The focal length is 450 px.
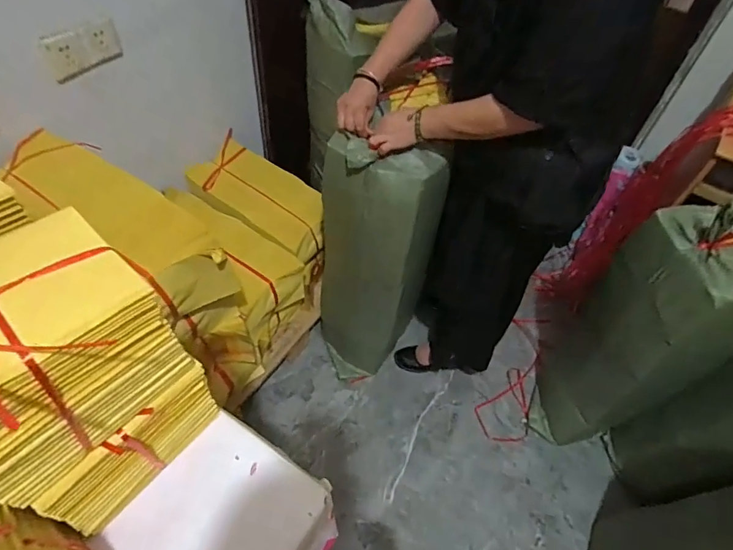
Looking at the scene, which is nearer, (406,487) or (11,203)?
(11,203)

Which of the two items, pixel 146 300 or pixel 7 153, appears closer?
pixel 146 300

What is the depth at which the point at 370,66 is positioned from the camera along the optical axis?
39.44 inches

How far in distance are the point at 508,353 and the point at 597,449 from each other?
1.339 feet

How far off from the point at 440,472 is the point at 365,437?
0.25 m

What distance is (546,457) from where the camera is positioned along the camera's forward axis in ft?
4.73

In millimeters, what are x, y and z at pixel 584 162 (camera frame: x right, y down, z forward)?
(405, -209, 845)

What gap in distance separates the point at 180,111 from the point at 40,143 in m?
0.47

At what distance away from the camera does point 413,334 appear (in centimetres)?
162.8

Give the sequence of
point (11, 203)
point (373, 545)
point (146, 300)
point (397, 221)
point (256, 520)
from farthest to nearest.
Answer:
point (373, 545) > point (397, 221) > point (256, 520) > point (11, 203) > point (146, 300)

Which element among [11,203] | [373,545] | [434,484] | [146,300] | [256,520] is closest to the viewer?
[146,300]

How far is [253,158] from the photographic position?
152.7 cm

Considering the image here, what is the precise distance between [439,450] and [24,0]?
153.3 centimetres

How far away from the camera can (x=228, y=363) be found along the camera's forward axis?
1224 mm

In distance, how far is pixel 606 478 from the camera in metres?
1.43

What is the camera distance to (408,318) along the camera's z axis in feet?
5.39

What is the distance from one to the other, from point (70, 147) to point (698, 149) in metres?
1.64

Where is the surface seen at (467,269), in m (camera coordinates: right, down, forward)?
(0.262, -0.013, 1.174)

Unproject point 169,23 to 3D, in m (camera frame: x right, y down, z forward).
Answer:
(-0.527, -0.672, 1.214)

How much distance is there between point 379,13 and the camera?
1269 millimetres

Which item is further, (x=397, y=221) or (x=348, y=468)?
(x=348, y=468)

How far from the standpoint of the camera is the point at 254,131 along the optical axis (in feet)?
5.64

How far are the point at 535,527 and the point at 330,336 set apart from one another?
84.2 centimetres
